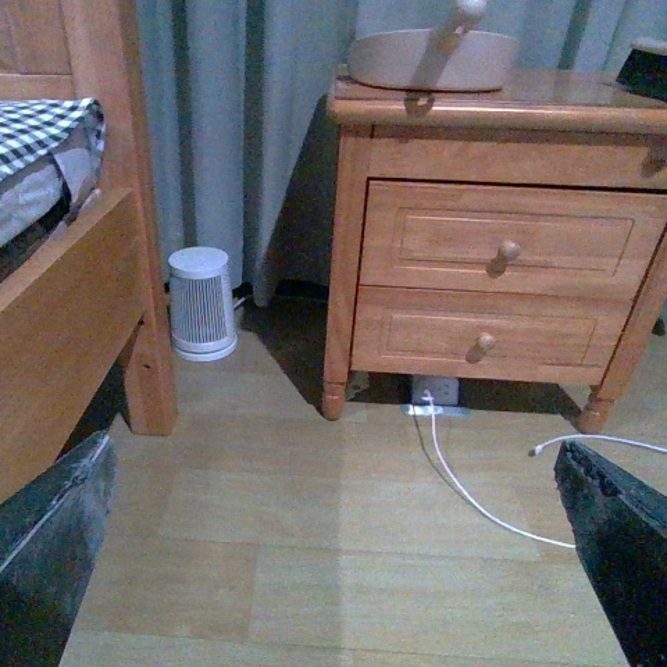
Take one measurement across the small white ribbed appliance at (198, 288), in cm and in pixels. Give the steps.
True size ≈ 20.5 cm
Endpoints: (194, 248), (206, 360)
Apparent size = sqrt((206 - 194)^2 + (360 - 248)^2) = 113 px
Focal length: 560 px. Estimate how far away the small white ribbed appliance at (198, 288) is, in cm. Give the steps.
Distance from the camera = focal length * true size / apparent size = 560 * 20.5 / 113 = 101.6 cm
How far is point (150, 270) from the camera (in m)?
0.707
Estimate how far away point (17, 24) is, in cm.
57.4
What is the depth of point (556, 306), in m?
0.765
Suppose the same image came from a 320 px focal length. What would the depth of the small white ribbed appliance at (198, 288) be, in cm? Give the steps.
Distance from the camera = focal length * true size / apparent size = 320 * 20.5 / 113 = 58.1 cm
